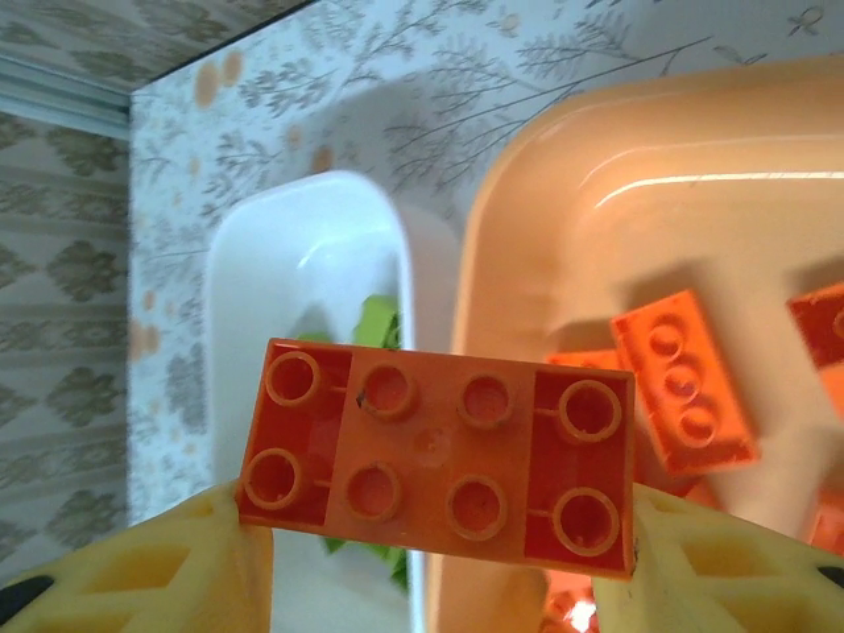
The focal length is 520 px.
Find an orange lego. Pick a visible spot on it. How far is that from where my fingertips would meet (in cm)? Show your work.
Where the fingertips would meet: at (432, 512), depth: about 9.3 cm
Orange lego: at (462, 455), depth: about 8.1 cm
Ahead = object depth - fingertip depth = 8.1 - 9.3 = -1.2 cm
Right of the fingertips: about 0.5 cm
Down from the fingertips: about -1.4 cm
Distance = sqrt(ahead^2 + right^2 + down^2) = sqrt((-1.2)^2 + 0.5^2 + (-1.4)^2) = 1.9 cm
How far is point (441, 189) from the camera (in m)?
0.278
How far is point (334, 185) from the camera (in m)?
0.237
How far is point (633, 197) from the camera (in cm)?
20.9
